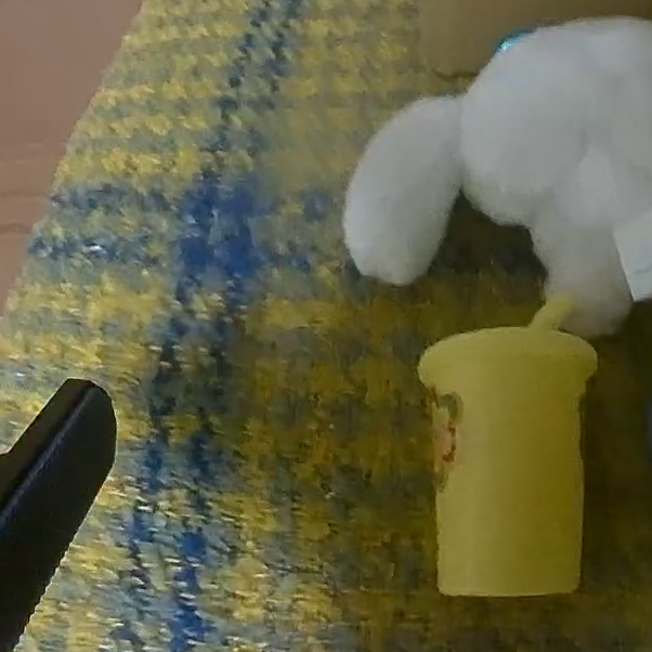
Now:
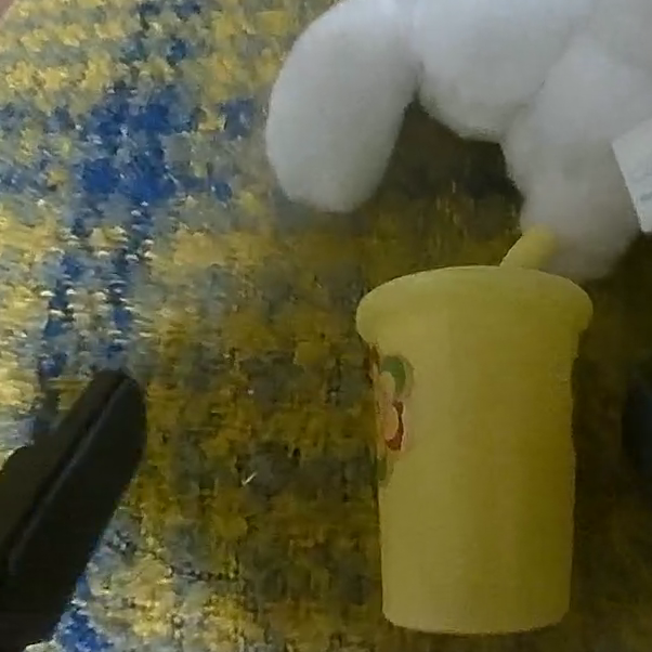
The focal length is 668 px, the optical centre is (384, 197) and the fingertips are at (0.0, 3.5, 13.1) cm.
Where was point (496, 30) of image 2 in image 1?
[525, 139]
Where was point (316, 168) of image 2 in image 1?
[383, 249]
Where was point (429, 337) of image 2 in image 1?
[475, 381]
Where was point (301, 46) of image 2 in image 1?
[370, 148]
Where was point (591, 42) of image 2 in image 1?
[600, 150]
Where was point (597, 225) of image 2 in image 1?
[603, 294]
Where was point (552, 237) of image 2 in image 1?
[570, 303]
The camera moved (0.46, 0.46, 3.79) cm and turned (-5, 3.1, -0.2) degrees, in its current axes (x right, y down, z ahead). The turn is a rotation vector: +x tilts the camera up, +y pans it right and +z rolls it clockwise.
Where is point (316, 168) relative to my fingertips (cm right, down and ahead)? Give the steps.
Same point in image 1: (383, 249)
Lens distortion: small
With the camera's turn undone = (383, 249) rotated by (5, -3.1, 0.2) degrees = (347, 191)
Disparity in x = 347 - 316 = 31 px
Pixels from centre = 347 - 384 = -37 px
Depth = (focal length * move right - pixels from centre * move ahead) / disparity = (668 * 0.46 - (-37) * 3.79) / 31 = (307.28 - (-140.23)) / 31 = 447.51 / 31 = 14.4 cm
Right of the camera = (x - centre x) * depth / focal length = (316 - 384) * 14.4 / 668 = -1.5 cm
Down from the camera = (y - centre y) * depth / focal length = (168 - 197) * 14.4 / 668 = -0.6 cm
From the fingertips = (right, down, depth) - fingertips = (-1.5, -0.6, 14.4) - (0.0, 3.5, 13.1) = (-1.5, -4.1, 1.3) cm
Between the fingers? no
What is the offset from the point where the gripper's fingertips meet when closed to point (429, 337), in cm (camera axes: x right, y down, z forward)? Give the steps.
Same point in image 1: (475, 381)
Lens distortion: too large to triangulate
Estimated depth: about 10.0 cm
Right of the camera = (x - centre x) * depth / focal length = (429 - 384) * 10.0 / 668 = 0.7 cm
Down from the camera = (y - centre y) * depth / focal length = (337 - 197) * 10.0 / 668 = 2.1 cm
From the fingertips = (right, down, depth) - fingertips = (0.7, 2.1, 10.0) - (0.0, 3.5, 13.1) = (0.7, -1.4, -3.1) cm
Between the fingers? no
